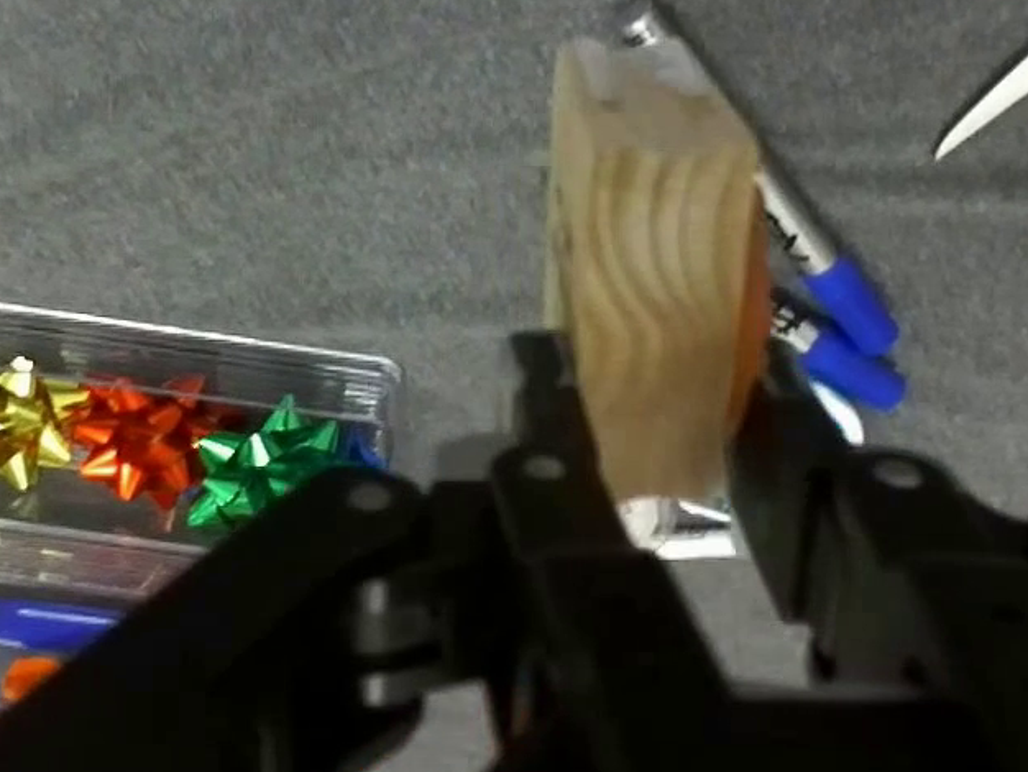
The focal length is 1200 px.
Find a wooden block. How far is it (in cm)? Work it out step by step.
Pixel: (657, 278)
Opposite edges: (656, 79), (656, 495)
Apparent size = 495 - 79 = 416 px
Physical size ≈ 5.8 cm
Depth = focal length · physical size / apparent size = 1200 · 5.8 / 416 = 16.7 cm
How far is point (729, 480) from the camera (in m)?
0.173
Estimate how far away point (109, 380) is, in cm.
49.7
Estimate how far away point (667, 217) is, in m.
0.156
